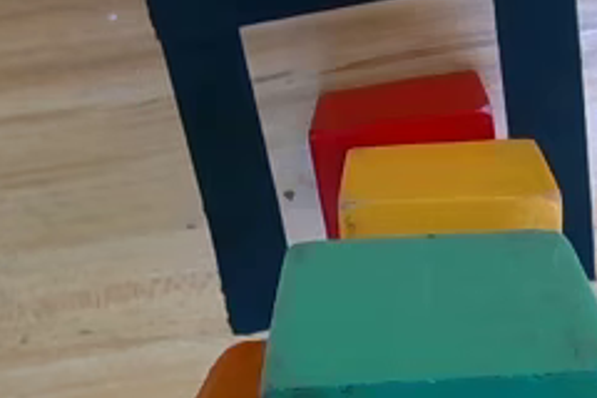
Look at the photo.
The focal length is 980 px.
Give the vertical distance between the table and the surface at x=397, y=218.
3.4 inches

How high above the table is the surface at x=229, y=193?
0.0 inches

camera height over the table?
9.7 inches

